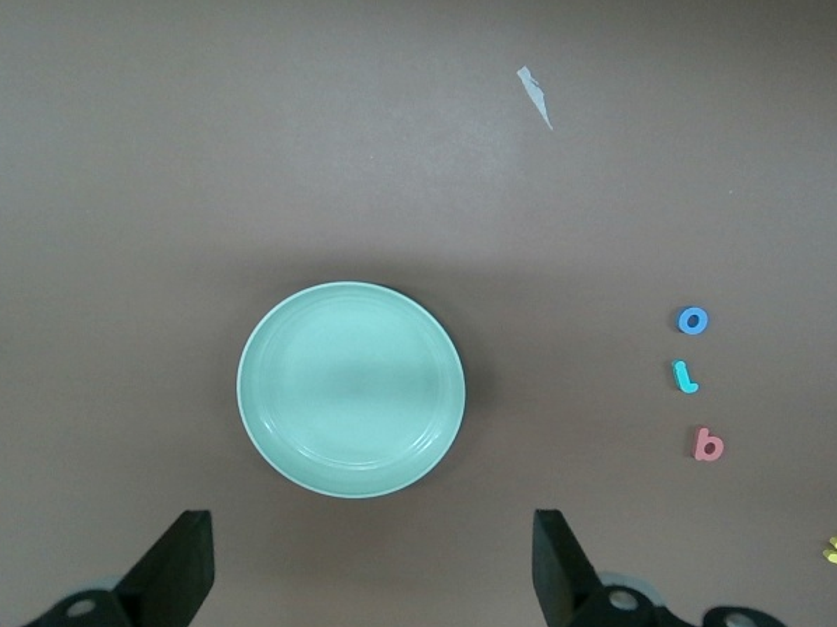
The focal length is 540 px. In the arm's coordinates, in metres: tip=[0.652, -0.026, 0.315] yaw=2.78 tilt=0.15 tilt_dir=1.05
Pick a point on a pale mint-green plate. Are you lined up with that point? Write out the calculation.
Pale mint-green plate: at (353, 391)
Spot straight below the gripper: (405, 304)
Error right in the picture ≈ -0.049 m
Error up in the picture ≈ -0.082 m
Picture right, in the arm's axes = (cos(yaw), sin(yaw)) = (cos(2.78), sin(2.78)) = (-0.935, 0.354)
Picture up, in the arm's axes = (-sin(yaw), cos(yaw)) = (-0.354, -0.935)
Move = error right · picture right + error up · picture up = -0.049 · (-0.935, 0.354) + (-0.082) · (-0.354, -0.935) = (0.075, 0.059) m
New position = tip + move = (0.652, -0.026) + (0.075, 0.059) = (0.727, 0.033) m
Distance to move = √(0.075² + 0.059²) = 0.095 m
Lined up (within 0.02 m)? 0.095 ≥ 0.02, so no
